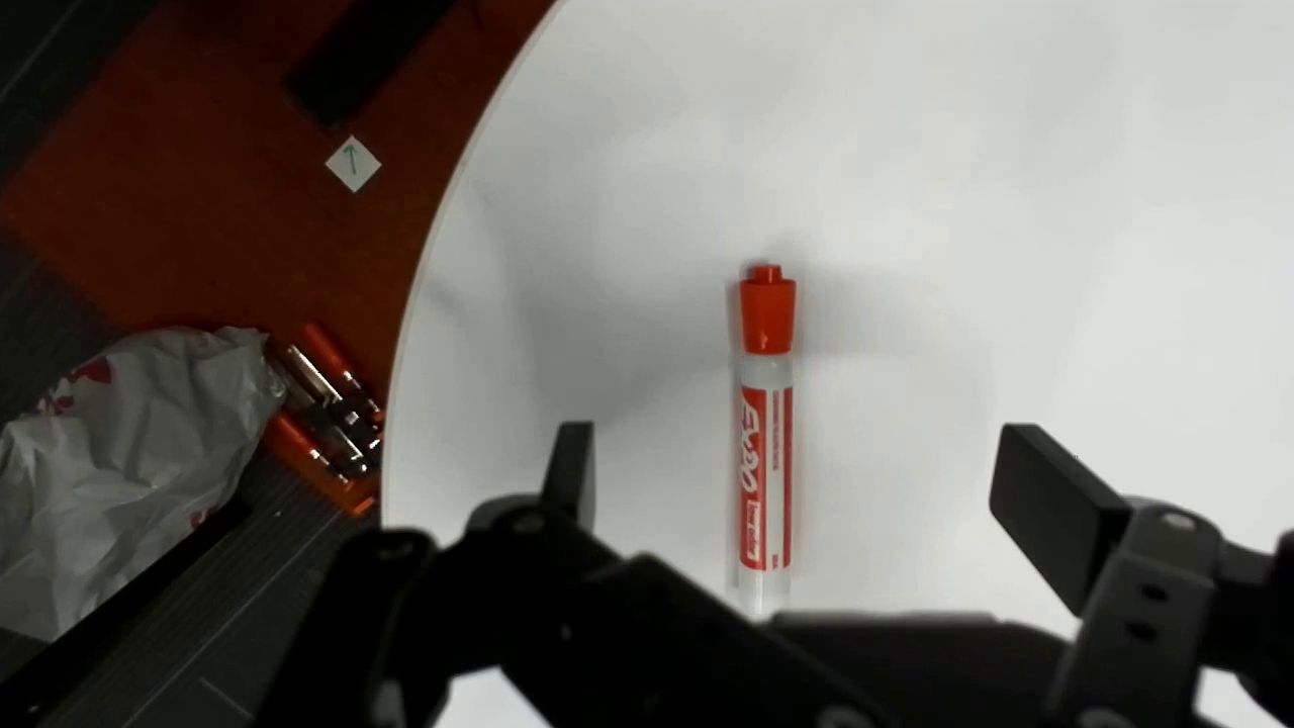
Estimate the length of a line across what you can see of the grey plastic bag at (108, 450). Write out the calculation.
Physical span ≈ 23.3 cm
Edge pixels: (56, 385), (180, 541)
Apparent span = √((180 − 56)² + (541 − 385)²) = 199 px
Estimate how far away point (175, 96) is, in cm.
86.3
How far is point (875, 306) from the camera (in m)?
0.246
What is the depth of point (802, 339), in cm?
24.8
